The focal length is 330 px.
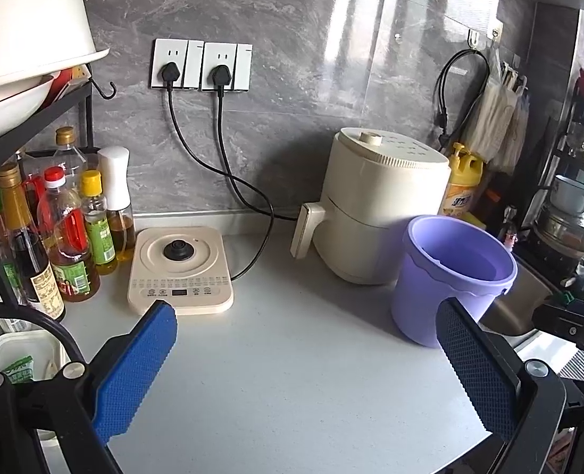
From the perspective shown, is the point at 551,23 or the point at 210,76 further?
the point at 551,23

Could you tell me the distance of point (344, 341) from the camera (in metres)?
0.492

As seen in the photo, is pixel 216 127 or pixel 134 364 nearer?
pixel 134 364

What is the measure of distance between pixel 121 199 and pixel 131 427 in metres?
0.369

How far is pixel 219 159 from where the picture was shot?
2.005ft

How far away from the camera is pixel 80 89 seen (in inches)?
14.16

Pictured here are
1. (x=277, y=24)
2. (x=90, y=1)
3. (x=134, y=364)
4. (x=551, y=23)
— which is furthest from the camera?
(x=551, y=23)

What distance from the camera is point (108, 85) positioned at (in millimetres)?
457

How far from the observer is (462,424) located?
36.5cm

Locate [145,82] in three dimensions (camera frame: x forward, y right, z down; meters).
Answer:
(0.479, -0.257, -0.262)

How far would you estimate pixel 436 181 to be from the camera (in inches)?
20.57

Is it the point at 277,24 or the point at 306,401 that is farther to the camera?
the point at 277,24

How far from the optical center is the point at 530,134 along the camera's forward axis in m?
0.766

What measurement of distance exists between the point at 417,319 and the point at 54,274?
57.6 centimetres

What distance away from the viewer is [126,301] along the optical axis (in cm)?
48.4

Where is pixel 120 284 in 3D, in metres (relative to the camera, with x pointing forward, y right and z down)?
(0.513, -0.299, 0.087)

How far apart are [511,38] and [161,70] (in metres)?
0.938

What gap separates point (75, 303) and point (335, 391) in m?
0.429

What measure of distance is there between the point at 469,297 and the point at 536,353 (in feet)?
0.957

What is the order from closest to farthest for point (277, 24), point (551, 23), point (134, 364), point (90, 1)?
1. point (134, 364)
2. point (90, 1)
3. point (277, 24)
4. point (551, 23)

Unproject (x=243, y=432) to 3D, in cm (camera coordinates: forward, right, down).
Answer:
(34.3, -5.9, 23.7)

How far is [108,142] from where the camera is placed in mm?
512

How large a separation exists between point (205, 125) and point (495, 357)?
586mm
